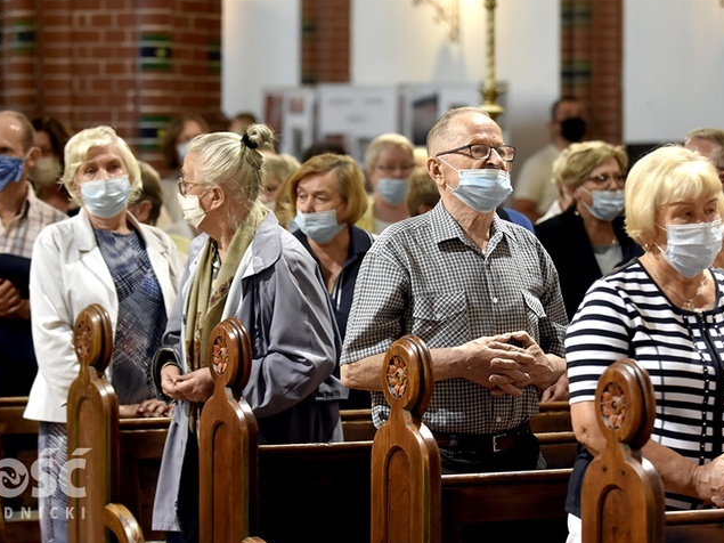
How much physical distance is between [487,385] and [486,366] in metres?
0.10

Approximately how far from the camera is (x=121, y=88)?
13.9 meters

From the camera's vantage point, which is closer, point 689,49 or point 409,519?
point 409,519

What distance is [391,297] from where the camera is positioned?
251 inches

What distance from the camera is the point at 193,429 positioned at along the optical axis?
7.17m

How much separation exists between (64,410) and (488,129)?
2297mm

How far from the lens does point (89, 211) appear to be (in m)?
8.52

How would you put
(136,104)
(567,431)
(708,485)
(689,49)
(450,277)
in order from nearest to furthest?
(708,485) < (450,277) < (567,431) < (136,104) < (689,49)

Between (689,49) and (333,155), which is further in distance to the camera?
(689,49)

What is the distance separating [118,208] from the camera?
28.0 ft

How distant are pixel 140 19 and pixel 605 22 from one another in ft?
25.0

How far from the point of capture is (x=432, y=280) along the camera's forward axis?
6427 mm

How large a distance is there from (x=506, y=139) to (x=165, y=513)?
11977mm

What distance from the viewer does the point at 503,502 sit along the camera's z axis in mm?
6224

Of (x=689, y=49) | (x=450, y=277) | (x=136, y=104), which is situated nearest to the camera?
(x=450, y=277)

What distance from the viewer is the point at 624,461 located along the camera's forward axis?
4.87 meters

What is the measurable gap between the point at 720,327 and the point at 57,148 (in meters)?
6.85

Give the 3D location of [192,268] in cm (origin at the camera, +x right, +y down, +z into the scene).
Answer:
(-54, -1, 731)

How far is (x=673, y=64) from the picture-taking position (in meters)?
19.2

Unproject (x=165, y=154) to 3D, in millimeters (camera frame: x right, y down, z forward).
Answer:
(-1114, -664, 13024)

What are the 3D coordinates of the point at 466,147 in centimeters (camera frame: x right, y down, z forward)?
(30, -36, 665)

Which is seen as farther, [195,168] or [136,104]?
[136,104]

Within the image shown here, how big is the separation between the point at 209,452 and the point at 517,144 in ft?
44.2
